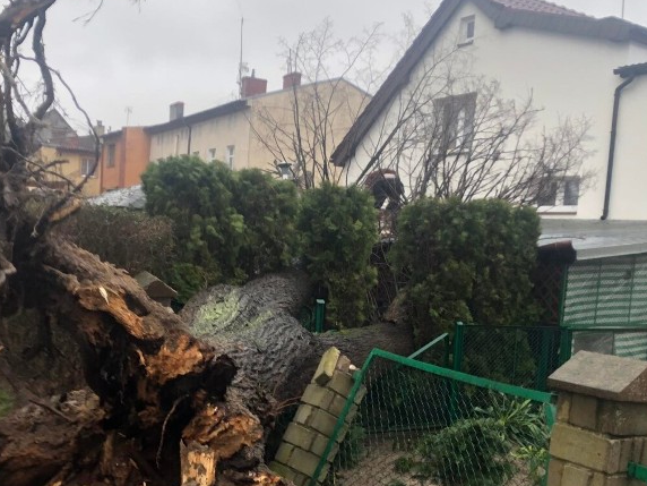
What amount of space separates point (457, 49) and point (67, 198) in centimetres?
1436

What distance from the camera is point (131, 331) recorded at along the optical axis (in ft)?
12.7

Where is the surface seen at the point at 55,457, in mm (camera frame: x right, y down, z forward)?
(-1533, 1225, 4109)

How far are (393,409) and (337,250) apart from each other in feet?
9.68

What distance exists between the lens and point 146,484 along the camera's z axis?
4089 mm

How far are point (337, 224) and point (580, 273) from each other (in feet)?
8.94

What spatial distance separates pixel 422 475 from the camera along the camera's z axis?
395cm

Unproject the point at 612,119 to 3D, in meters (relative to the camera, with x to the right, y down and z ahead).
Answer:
(5.53, -2.35, 14.26)

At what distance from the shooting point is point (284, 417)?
232 inches

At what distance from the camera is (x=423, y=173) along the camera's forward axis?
1222 centimetres

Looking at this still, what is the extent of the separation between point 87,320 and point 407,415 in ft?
8.79

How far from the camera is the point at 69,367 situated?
4602 mm

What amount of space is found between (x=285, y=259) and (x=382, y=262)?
5.18ft

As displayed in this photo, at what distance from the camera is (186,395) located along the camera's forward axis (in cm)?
407

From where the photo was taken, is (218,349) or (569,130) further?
(569,130)

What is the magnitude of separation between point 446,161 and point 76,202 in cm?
927

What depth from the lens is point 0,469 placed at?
400cm

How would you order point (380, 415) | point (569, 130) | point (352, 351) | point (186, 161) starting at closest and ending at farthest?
point (380, 415) < point (352, 351) < point (186, 161) < point (569, 130)

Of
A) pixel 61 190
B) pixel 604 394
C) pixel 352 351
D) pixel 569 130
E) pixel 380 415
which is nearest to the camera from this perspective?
pixel 604 394

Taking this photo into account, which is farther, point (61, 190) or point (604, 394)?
point (61, 190)

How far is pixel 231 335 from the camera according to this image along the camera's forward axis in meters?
5.82

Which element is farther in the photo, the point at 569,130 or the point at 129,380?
the point at 569,130

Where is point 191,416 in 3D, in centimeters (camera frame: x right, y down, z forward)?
(-75, 98, 410)
